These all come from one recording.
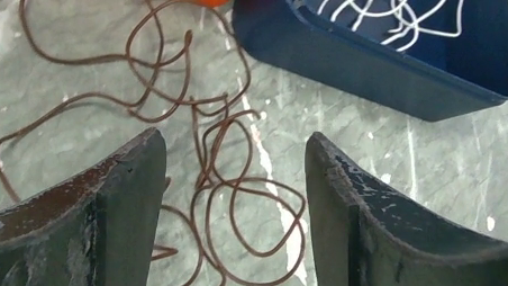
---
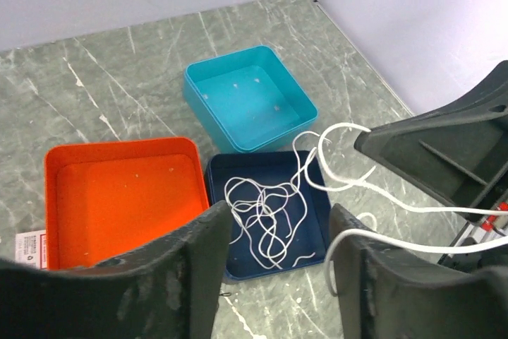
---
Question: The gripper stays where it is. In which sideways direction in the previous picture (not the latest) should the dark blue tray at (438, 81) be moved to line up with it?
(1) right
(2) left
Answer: 2

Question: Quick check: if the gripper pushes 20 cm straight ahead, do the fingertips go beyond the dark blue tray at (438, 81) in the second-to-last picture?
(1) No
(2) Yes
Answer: 2

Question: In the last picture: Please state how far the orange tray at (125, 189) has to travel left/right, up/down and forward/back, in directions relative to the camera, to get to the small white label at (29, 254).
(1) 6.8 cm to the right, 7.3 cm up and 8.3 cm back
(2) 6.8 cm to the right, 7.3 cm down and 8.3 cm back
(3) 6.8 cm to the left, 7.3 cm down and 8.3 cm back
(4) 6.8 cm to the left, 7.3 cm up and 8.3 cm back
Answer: 3

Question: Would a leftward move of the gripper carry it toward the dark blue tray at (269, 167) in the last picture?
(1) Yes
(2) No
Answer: 1

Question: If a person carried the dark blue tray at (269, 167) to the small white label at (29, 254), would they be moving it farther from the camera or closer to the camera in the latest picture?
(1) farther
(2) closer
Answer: 2

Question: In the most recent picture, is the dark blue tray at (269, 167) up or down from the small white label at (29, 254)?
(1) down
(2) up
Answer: 2

